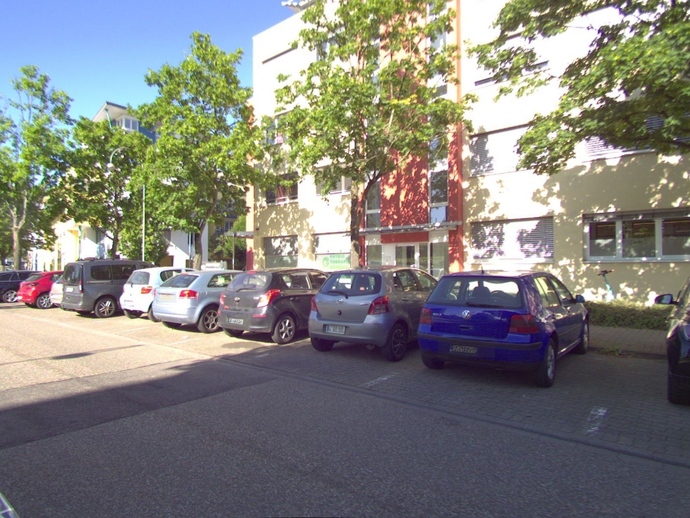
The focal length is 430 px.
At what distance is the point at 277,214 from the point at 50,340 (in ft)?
50.4

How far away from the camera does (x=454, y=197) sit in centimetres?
1732

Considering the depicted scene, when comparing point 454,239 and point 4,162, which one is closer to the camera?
point 454,239

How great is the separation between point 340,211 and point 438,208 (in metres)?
5.24

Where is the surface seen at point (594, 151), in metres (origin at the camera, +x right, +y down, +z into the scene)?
(8.35, -3.52, 15.15)

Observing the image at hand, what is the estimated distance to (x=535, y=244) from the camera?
53.2 feet

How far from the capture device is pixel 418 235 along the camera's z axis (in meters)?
17.9

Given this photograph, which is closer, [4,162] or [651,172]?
[651,172]

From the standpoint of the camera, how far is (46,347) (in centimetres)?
850

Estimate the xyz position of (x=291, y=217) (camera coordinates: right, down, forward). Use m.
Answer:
(-2.92, -2.21, 23.33)

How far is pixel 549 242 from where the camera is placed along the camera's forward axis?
15971 mm

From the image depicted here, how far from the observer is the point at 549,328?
204 inches

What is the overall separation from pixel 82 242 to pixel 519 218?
53717mm

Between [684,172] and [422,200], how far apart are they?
825cm

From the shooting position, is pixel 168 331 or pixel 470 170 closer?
pixel 168 331

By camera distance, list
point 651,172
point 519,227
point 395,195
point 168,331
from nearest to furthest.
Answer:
point 168,331
point 651,172
point 519,227
point 395,195

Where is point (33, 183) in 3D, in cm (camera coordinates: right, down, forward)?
(-1838, -431, 2406)

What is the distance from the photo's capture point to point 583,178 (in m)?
15.2

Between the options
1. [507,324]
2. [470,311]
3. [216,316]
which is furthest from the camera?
[216,316]

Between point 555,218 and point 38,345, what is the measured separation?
15896 mm

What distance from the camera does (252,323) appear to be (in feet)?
26.9

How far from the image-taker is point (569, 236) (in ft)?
50.6

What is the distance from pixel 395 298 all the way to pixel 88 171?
24.8 metres
